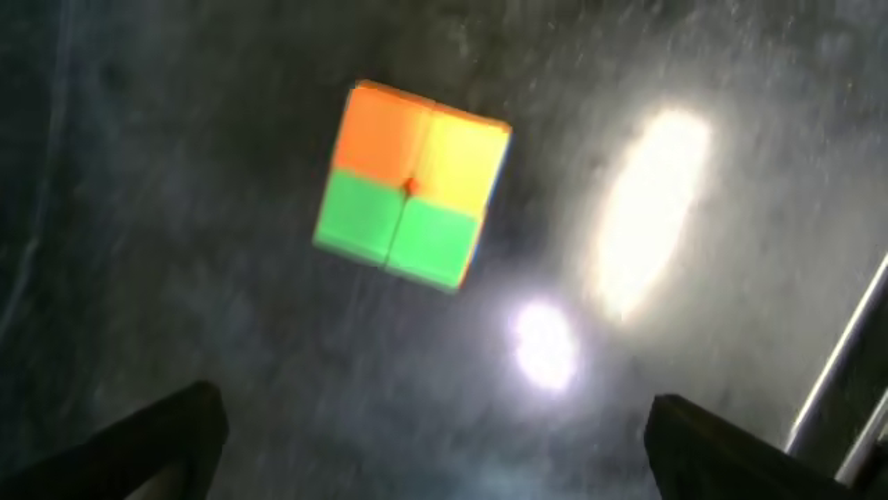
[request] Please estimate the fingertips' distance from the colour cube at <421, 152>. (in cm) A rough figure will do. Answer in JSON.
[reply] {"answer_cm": 8}
